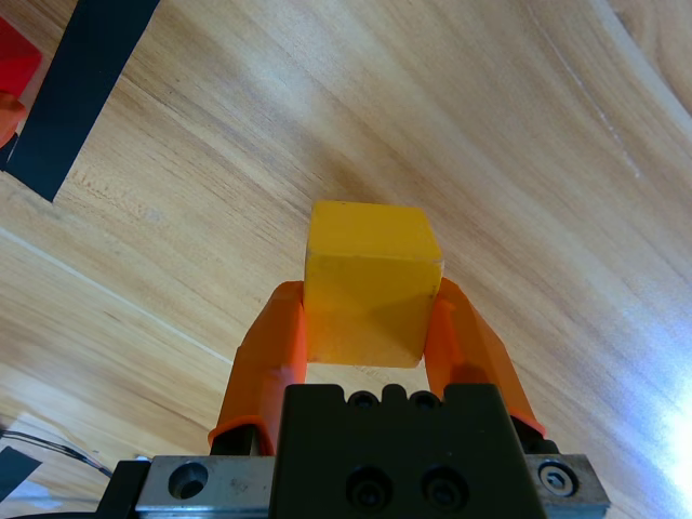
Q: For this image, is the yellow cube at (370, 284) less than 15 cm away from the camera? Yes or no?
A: Yes.
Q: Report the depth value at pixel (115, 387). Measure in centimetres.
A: Around 24.2 cm.
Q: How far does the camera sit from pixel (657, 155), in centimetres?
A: Around 15.7 cm.
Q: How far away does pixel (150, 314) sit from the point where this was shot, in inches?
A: Around 8.3 in.
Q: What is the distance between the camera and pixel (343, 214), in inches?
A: Around 5.4 in.
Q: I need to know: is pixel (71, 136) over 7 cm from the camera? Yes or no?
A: Yes.
